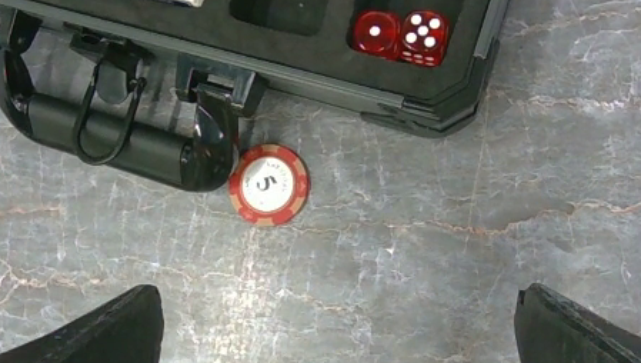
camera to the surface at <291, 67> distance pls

Approximately 0.254 metres

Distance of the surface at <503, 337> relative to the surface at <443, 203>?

Approximately 0.066 metres

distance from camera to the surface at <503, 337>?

Approximately 0.268 metres

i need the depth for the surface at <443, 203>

Approximately 0.283 metres

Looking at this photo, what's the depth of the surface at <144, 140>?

Approximately 0.298 metres

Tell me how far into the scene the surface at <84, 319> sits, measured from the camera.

Approximately 0.118 metres

